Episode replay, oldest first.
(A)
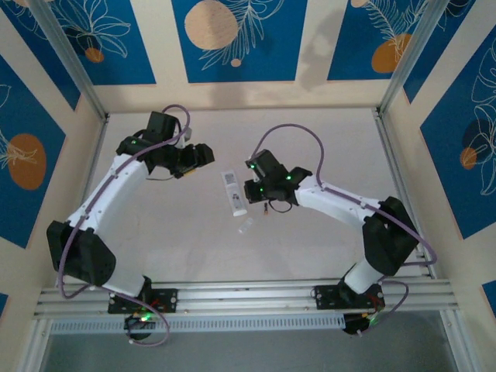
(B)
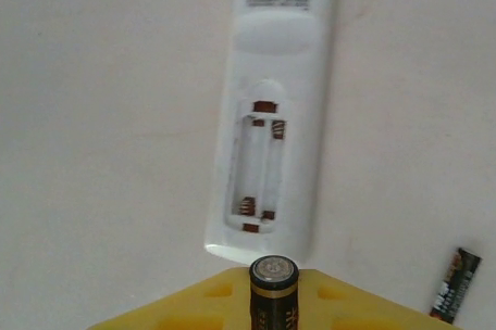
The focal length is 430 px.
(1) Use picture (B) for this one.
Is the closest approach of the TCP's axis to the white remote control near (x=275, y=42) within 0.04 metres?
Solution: yep
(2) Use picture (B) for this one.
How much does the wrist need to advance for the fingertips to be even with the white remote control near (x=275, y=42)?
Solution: 0.131 metres
